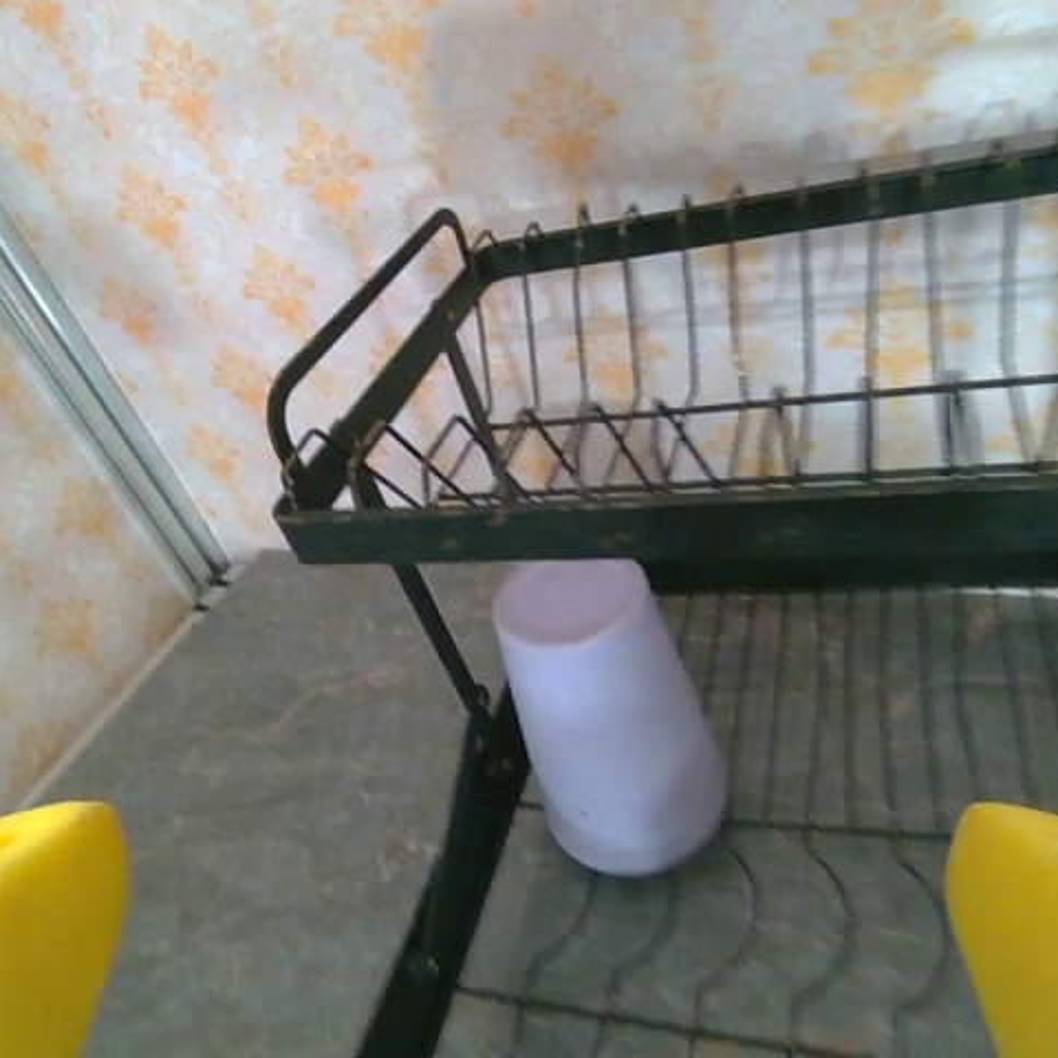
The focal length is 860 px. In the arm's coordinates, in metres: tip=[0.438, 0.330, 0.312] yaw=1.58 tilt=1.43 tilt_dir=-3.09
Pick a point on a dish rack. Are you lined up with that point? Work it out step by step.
Dish rack: at (920, 622)
Going straight down, the gripper lands: below the picture
Gap right in the picture ~ 0.131 m
Gap up in the picture ~ 0.292 m
Picture right, in the arm's axes = (cos(yaw), sin(yaw)) = (cos(1.58), sin(1.58)) = (-0.009, 1.000)
Picture up, in the arm's axes = (-sin(yaw), cos(yaw)) = (-1.000, -0.009)
Move = gap right * picture right + gap up * picture up = 0.131 * (-0.009, 1.000) + 0.292 * (-1.000, -0.009) = (-0.293, 0.128) m
New position = tip + move = (0.438, 0.330) + (-0.293, 0.128) = (0.145, 0.458) m
Length of the move = sqrt((-0.293)**2 + 0.128**2) = 0.320 m
Lined up (within 0.02 m)? 0.320 >= 0.02, so no
